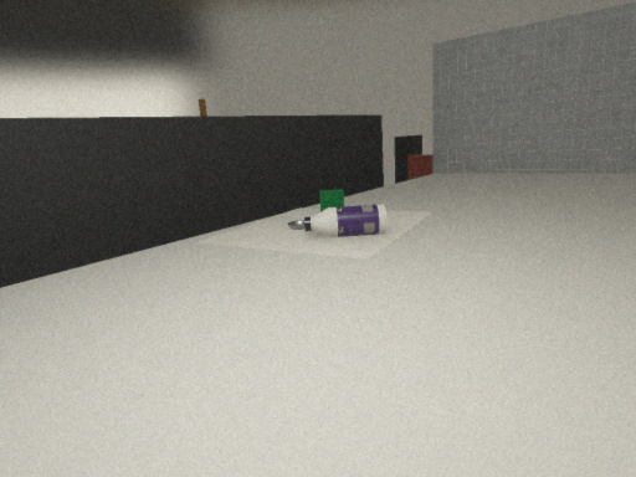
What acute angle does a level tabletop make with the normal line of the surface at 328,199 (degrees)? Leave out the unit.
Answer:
1
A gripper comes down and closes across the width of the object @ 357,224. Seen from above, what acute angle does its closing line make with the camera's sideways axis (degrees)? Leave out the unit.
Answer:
90
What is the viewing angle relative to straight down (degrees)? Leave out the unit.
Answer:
76
